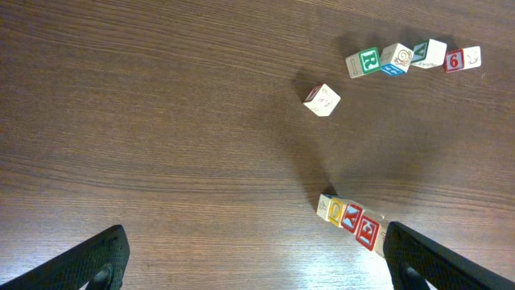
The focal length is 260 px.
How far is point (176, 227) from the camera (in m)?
0.33
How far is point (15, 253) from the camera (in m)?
0.30
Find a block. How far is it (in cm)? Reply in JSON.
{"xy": [323, 99], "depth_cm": 33.1}
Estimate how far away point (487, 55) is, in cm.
42.2
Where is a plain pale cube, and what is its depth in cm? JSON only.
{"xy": [324, 200], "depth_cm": 35.9}
